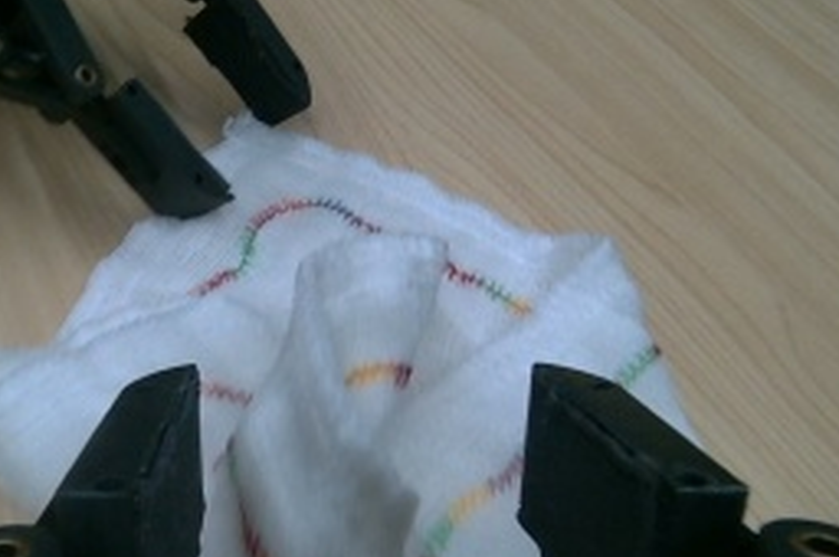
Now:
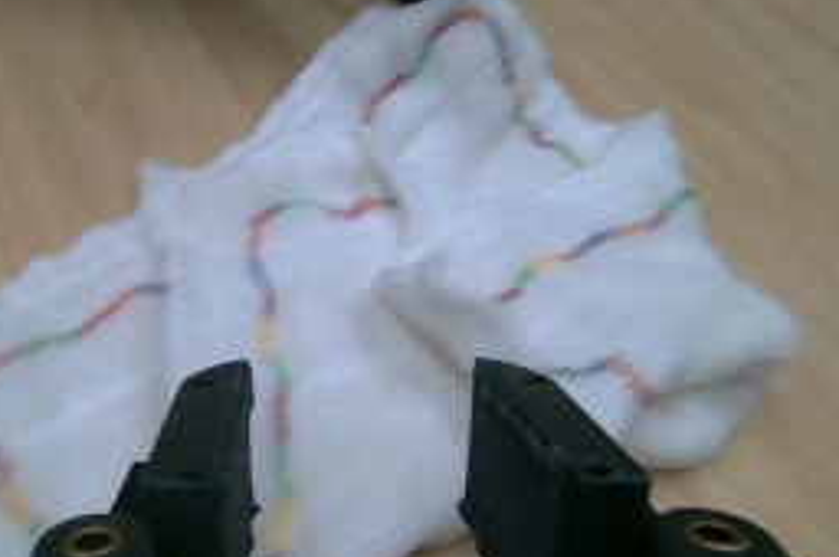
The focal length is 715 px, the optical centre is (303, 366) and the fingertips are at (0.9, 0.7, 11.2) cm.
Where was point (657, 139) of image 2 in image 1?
[607, 282]
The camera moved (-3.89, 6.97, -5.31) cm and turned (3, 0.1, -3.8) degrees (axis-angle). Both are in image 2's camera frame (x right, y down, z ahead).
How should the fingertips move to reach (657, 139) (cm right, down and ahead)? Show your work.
In image 1: (607, 282)
Lens distortion: small
With the camera's turn undone = (607, 282) rotated by (-3, -0.1, 3.8) degrees = (608, 340)
Parallax in y = 340 − 139 = 201 px
Pixels from centre = 340 − 366 = -26 px
Depth = (focal length × move down − pixels from centre × move ahead) ÷ parallax = (715 × 6.97 − (-26) × (-5.31)) ÷ 201 = (4983.55 − 138.06) ÷ 201 = 4845.49 ÷ 201 = 24.1 cm
Right of the camera = (x − centre x) × depth ÷ focal length = (657 − 303) × 24.1 ÷ 715 = 11.9 cm
Down from the camera = (y − centre y) × depth ÷ focal length = (139 − 366) × 24.1 ÷ 715 = -7.7 cm
Offset = (right, down, depth) − fingertips = (11.9, -7.7, 24.1) − (0.9, 0.7, 11.2) = (11.0, -8.4, 12.9) cm
Between the fingers? no
